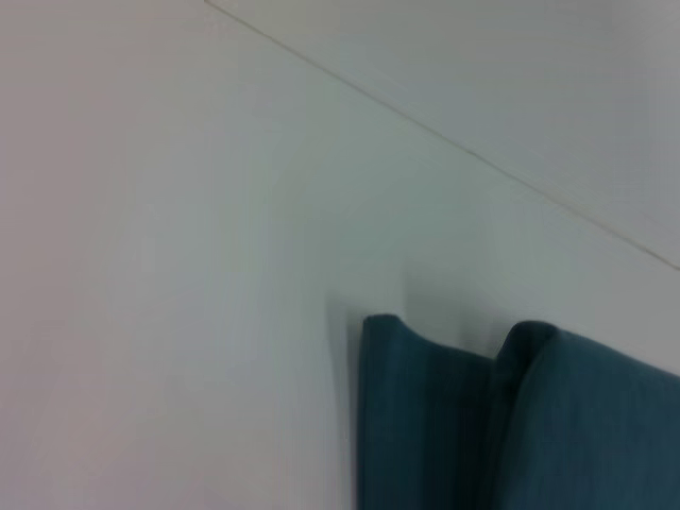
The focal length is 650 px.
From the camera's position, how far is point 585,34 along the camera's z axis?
517mm

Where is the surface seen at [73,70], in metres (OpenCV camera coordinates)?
(-0.090, -0.066, 0.228)

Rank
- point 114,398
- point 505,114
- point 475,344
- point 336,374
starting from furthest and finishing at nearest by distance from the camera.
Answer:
point 505,114
point 475,344
point 336,374
point 114,398

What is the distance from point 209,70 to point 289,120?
0.04 metres

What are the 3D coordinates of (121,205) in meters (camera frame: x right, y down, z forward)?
(-0.069, -0.018, 0.212)

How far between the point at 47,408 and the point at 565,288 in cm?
25.2

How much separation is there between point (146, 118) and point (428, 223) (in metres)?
0.13

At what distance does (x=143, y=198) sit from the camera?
0.718ft

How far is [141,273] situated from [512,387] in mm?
141

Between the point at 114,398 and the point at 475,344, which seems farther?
the point at 475,344

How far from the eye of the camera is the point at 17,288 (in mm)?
182

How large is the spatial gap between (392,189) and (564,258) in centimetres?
11.2

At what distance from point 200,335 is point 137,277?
0.03 m

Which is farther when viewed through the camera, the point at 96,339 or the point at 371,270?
the point at 371,270

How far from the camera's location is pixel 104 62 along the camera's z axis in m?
0.24

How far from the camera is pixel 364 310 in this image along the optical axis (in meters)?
0.25

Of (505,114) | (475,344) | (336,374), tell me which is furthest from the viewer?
(505,114)

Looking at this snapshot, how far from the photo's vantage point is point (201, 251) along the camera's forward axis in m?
0.22

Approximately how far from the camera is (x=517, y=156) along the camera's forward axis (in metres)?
0.37

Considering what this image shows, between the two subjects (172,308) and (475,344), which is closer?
(172,308)

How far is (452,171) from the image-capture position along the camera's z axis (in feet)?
1.07

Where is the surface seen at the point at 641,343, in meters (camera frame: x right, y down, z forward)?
(0.163, 0.044, 0.345)

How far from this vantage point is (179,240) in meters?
0.22
